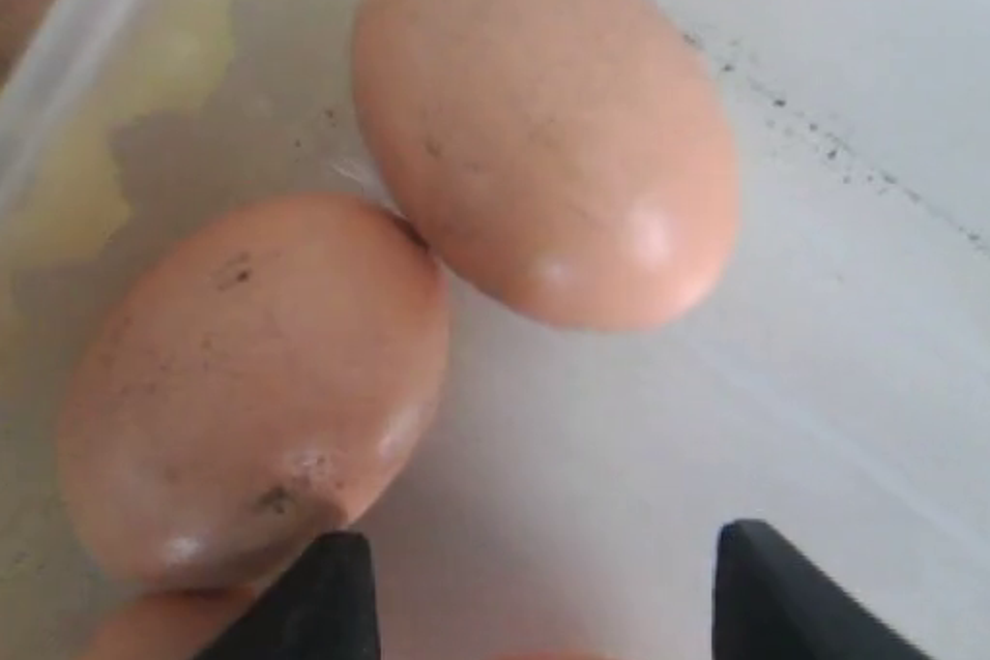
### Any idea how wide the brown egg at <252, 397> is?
~56 mm.

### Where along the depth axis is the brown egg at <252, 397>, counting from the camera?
~114 mm.

